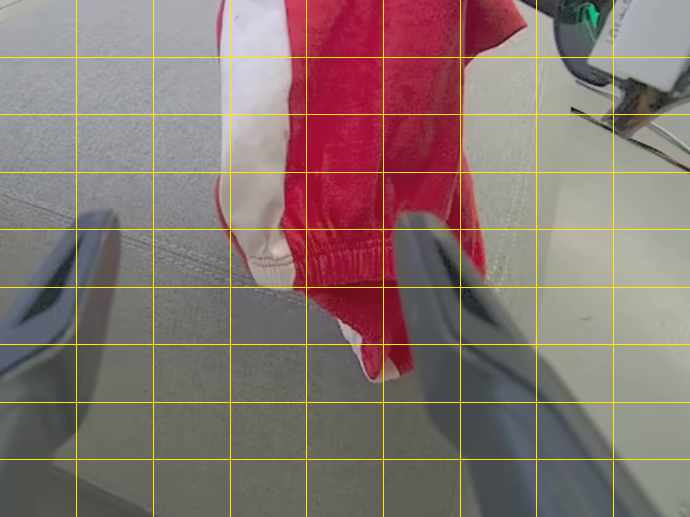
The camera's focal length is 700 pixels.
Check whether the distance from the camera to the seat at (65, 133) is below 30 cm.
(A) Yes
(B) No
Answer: B
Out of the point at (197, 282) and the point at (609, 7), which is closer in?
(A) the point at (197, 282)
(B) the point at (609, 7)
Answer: B
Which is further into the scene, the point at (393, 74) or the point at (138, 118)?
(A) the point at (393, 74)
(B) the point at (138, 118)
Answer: B
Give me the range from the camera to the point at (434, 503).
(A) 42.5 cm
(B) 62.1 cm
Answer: A
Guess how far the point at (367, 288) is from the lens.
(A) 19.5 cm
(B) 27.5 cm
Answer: B
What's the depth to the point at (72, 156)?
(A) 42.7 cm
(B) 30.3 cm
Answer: A
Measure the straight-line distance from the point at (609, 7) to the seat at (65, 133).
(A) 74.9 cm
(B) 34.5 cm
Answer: B
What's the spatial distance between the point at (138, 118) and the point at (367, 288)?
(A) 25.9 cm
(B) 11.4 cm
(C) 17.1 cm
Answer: A
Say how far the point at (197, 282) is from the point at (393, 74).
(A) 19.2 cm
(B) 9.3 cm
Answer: A
